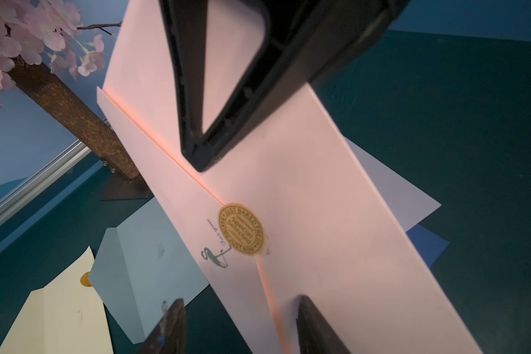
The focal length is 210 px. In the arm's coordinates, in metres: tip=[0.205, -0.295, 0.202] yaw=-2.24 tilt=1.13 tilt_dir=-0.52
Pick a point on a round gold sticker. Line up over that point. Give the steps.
Round gold sticker: at (240, 229)
Going straight down, the gripper lands at: (258, 310)
Error right in the image ≈ 0.001 m
Error up in the image ≈ 0.030 m
Image right, in the arm's axes = (cos(yaw), sin(yaw)) = (cos(-2.24), sin(-2.24)) = (-0.620, -0.784)
Image up, in the arm's axes = (-sin(yaw), cos(yaw)) = (0.784, -0.620)
Move = error right × image right + error up × image up = 0.001 × (-0.620, -0.784) + 0.030 × (0.784, -0.620) = (0.023, -0.019) m
Goal = tip + move = (0.205, -0.295) + (0.023, -0.019) = (0.228, -0.314) m
Length of the move = √(0.023² + (-0.019)²) = 0.030 m
Lined up before the move (within 0.02 m)? 0.030 ≥ 0.02, so no
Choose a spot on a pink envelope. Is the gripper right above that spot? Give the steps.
Pink envelope: at (303, 204)
Going straight down, the gripper lands at: (258, 310)
Error right in the image ≈ 0.034 m
Error up in the image ≈ 0.026 m
Image right, in the arm's axes = (cos(yaw), sin(yaw)) = (cos(-2.24), sin(-2.24)) = (-0.620, -0.784)
Image up, in the arm's axes = (-sin(yaw), cos(yaw)) = (0.784, -0.620)
Move = error right × image right + error up × image up = 0.034 × (-0.620, -0.784) + 0.026 × (0.784, -0.620) = (-0.001, -0.043) m
Goal = tip + move = (0.205, -0.295) + (-0.001, -0.043) = (0.204, -0.338) m
Length of the move = √((-0.001)² + (-0.043)²) = 0.043 m
Lined up (within 0.02 m)? 0.043 ≥ 0.02, so no
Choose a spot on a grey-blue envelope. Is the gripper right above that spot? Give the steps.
Grey-blue envelope: at (144, 263)
Going straight down, the gripper lands at: (258, 310)
Error right in the image ≈ -0.231 m
Error up in the image ≈ 0.092 m
Image right, in the arm's axes = (cos(yaw), sin(yaw)) = (cos(-2.24), sin(-2.24)) = (-0.620, -0.784)
Image up, in the arm's axes = (-sin(yaw), cos(yaw)) = (0.784, -0.620)
Move = error right × image right + error up × image up = -0.231 × (-0.620, -0.784) + 0.092 × (0.784, -0.620) = (0.215, 0.124) m
Goal = tip + move = (0.205, -0.295) + (0.215, 0.124) = (0.420, -0.171) m
Length of the move = √(0.215² + 0.124²) = 0.248 m
Lined up (within 0.02 m)? 0.248 ≥ 0.02, so no
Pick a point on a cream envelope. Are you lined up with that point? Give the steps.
Cream envelope: at (55, 319)
Going straight down, the gripper lands at: (258, 310)
Error right in the image ≈ -0.388 m
Error up in the image ≈ 0.021 m (measured in the arm's xy plane; from this camera angle, the point appears below the landing spot)
Image right, in the arm's axes = (cos(yaw), sin(yaw)) = (cos(-2.24), sin(-2.24)) = (-0.620, -0.784)
Image up, in the arm's axes = (-sin(yaw), cos(yaw)) = (0.784, -0.620)
Move = error right × image right + error up × image up = -0.388 × (-0.620, -0.784) + 0.021 × (0.784, -0.620) = (0.257, 0.291) m
Goal = tip + move = (0.205, -0.295) + (0.257, 0.291) = (0.462, -0.004) m
Length of the move = √(0.257² + 0.291²) = 0.388 m
Lined up (within 0.02 m)? 0.388 ≥ 0.02, so no
